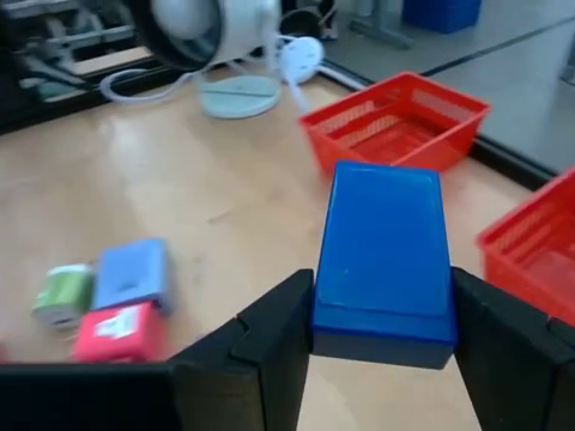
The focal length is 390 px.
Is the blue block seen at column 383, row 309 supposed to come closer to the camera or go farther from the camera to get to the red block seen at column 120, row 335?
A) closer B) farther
B)

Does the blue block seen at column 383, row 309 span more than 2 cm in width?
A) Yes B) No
A)

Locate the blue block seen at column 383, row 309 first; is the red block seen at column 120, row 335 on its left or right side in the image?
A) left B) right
A)

